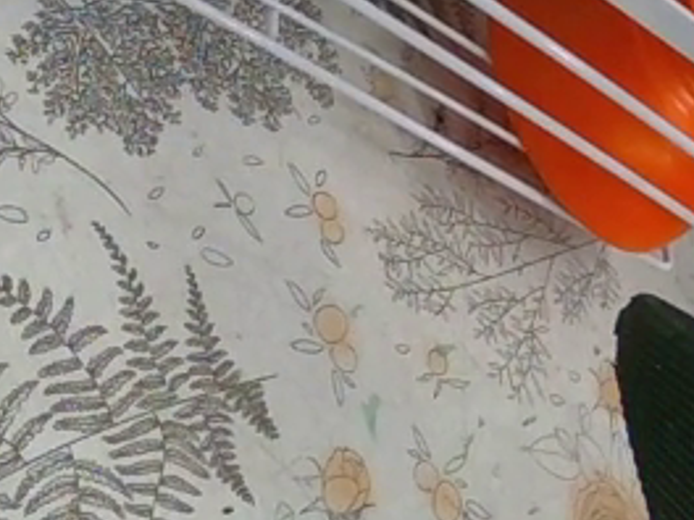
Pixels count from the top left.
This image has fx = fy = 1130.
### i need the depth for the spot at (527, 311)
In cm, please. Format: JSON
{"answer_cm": 38.8}

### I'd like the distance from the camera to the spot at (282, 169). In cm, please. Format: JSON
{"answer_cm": 32.8}

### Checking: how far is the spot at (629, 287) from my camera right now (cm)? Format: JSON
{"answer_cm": 44.1}

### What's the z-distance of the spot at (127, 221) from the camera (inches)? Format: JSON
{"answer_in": 11.1}

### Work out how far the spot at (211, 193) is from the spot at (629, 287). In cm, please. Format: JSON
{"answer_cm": 20.1}

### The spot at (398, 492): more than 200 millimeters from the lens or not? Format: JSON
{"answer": true}

